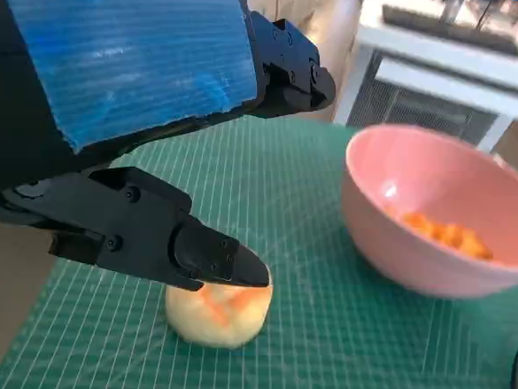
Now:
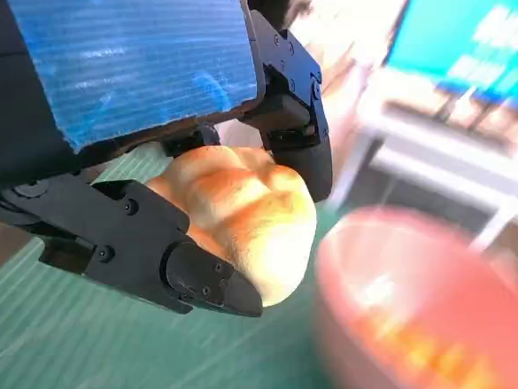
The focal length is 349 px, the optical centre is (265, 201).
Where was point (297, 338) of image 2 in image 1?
[331, 232]
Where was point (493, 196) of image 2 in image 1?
[495, 100]
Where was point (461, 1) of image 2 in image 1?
out of view
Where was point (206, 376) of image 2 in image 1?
[267, 262]
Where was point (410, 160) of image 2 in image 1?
[412, 73]
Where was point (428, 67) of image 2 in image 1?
out of view
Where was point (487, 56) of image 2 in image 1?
out of view
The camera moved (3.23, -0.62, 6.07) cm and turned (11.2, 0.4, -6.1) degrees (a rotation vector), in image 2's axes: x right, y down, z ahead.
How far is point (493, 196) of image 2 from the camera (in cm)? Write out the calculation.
In image 1: (495, 100)
Lens distortion: small
Corrected for the turn = (495, 100) rotated by (-11.2, -0.4, 6.1) degrees = (490, 195)
Disparity in x = 490 - 493 = -3 px, too small to triangulate
Depth ≈ 101.2 cm
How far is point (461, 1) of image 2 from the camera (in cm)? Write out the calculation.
In image 1: out of view, so can't triangulate
Depth ≈ 88.4 cm
